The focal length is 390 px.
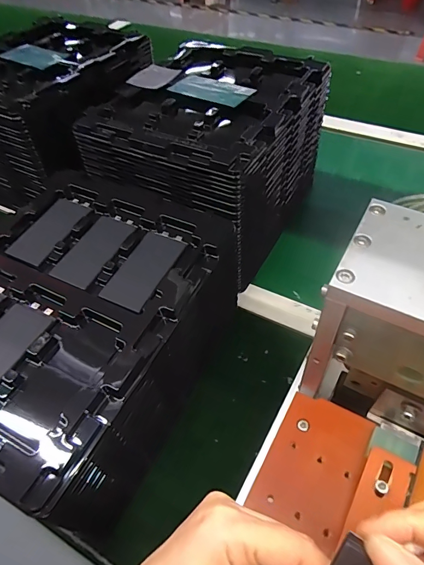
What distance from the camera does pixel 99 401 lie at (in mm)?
279

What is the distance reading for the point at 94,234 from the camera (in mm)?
381

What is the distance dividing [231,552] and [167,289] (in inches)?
7.60

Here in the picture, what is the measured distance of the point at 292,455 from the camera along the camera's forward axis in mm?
287

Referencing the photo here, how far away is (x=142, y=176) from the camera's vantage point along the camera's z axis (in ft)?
1.468

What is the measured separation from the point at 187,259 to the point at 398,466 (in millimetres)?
223

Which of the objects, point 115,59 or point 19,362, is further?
point 115,59

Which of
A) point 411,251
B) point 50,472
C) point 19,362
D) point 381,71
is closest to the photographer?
point 411,251

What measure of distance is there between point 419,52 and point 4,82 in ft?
8.587

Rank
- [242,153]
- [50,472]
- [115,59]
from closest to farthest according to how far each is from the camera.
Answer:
[50,472], [242,153], [115,59]

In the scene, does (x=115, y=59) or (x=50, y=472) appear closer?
(x=50, y=472)

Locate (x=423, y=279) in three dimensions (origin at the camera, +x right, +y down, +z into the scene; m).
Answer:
(0.113, -0.002, 0.210)

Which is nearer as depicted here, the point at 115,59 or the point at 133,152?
the point at 133,152

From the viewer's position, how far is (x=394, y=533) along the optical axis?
174 mm

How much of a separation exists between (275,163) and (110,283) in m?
0.236

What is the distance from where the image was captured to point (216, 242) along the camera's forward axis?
1.172 ft

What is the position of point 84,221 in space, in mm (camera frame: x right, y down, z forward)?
(-126, -61, 390)

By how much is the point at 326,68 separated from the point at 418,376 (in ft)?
1.386

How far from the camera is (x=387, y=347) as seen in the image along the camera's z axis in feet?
0.749

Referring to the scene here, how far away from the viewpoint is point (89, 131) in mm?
441

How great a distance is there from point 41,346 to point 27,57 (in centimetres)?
47.0

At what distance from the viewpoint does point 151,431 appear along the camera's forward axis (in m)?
0.386

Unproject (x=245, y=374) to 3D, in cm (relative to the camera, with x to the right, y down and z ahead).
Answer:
(3.8, 10.4, 44.7)
